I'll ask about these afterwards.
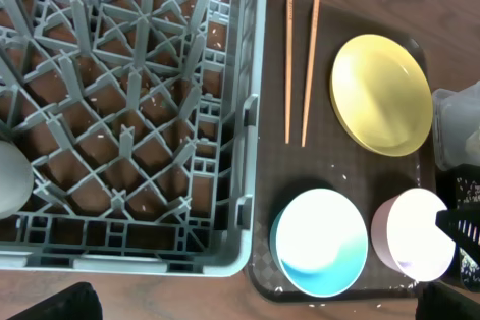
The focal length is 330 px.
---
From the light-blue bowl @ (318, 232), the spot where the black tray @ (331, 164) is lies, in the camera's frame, 2.4 cm to the right, 8.7 cm up and 3.3 cm forward.
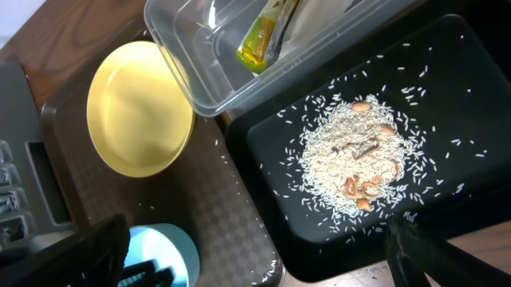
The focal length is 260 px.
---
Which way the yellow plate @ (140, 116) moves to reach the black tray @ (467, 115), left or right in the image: right.
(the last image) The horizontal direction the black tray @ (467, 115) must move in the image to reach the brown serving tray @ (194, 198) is left.
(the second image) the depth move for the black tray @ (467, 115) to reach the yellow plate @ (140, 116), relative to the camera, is farther
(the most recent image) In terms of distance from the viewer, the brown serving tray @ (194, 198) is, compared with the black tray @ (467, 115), farther.
